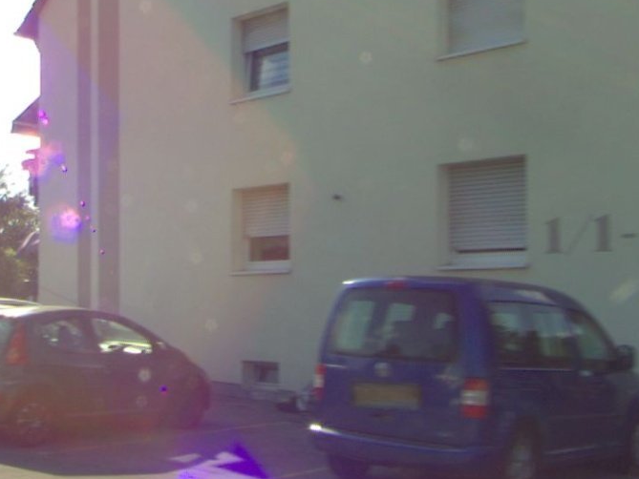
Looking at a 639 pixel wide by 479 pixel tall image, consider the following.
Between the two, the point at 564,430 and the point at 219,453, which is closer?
the point at 564,430

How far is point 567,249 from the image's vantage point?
12.1m

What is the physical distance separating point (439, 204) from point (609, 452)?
4548mm

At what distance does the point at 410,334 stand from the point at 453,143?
15.2 feet

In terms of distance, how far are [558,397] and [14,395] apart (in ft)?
17.2

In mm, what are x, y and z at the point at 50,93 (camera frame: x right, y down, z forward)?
(-5358, -2832, 18246)

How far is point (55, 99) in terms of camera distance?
714 inches

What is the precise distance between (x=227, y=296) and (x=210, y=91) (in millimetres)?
3296

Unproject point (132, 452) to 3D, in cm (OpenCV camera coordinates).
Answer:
(-203, 223, 999)

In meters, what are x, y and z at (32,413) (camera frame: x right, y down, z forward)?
(-3.05, 1.79, 9.65)

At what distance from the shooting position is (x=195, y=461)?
969 centimetres

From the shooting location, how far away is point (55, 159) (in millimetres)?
18052

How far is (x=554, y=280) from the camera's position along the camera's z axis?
39.9ft

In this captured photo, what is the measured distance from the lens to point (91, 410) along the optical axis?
10278mm

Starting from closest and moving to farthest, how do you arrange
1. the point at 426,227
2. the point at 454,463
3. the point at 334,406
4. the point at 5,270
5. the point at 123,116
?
1. the point at 454,463
2. the point at 334,406
3. the point at 426,227
4. the point at 123,116
5. the point at 5,270

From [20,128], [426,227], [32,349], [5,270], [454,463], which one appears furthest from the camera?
[5,270]

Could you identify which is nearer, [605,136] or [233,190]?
[605,136]

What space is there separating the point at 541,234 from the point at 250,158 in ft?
15.7

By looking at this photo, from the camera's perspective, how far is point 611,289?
1178 cm

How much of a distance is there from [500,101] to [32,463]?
7.29 meters

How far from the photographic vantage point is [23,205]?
29987 millimetres

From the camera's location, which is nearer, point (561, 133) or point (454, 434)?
point (454, 434)

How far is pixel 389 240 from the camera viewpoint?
13538 millimetres
